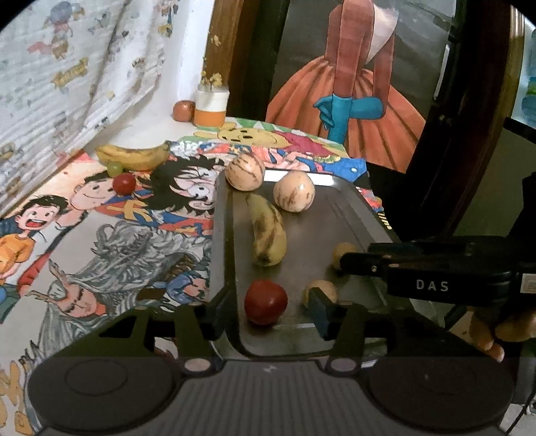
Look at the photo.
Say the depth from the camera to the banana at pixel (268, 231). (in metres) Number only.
0.219
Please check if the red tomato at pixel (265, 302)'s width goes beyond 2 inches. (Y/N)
N.
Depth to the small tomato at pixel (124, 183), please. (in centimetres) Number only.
26.2
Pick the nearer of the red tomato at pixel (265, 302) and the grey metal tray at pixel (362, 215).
red tomato
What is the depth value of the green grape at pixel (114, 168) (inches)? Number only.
11.6
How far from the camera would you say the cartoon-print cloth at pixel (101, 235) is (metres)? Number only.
0.203
